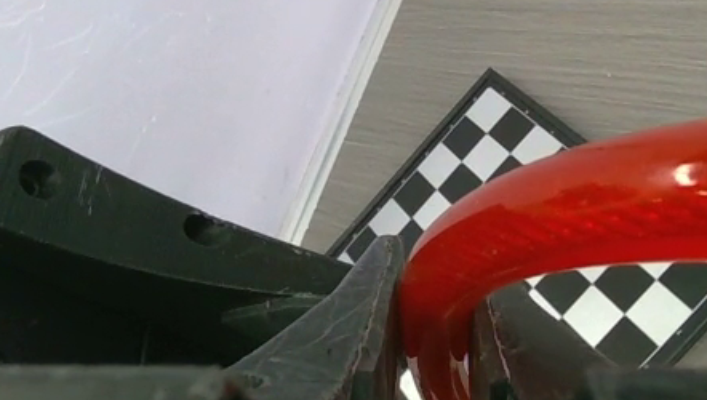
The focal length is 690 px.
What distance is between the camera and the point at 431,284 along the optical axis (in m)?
0.105

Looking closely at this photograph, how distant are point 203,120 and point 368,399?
0.692 m

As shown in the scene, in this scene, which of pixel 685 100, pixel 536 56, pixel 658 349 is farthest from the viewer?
pixel 536 56

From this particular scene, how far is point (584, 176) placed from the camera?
7.6 cm

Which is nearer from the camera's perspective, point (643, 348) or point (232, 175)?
point (643, 348)

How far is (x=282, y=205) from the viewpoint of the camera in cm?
84.2

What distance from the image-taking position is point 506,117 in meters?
0.628

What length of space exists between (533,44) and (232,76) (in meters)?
0.318

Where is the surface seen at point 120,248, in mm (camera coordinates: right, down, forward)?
(-44, 9, 140)

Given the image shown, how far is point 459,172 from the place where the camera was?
2.090 feet

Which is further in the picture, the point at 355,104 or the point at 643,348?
the point at 355,104

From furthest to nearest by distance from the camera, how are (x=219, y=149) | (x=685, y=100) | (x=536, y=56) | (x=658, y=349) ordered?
(x=219, y=149) → (x=536, y=56) → (x=685, y=100) → (x=658, y=349)

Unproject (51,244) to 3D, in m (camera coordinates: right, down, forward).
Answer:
(-0.054, 0.008, 0.133)

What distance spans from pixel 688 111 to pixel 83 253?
0.529 meters

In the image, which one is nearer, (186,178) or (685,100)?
(685,100)

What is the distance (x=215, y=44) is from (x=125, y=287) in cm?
62.3

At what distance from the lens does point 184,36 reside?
0.707m

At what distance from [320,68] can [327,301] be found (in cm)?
75.4

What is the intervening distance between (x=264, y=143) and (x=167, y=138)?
0.398 ft

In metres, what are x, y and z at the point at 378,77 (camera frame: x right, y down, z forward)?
(0.030, -0.137, 0.775)

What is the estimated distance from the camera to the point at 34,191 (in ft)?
0.462

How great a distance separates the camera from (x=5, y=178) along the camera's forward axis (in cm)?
13.3

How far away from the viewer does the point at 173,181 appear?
2.410 feet
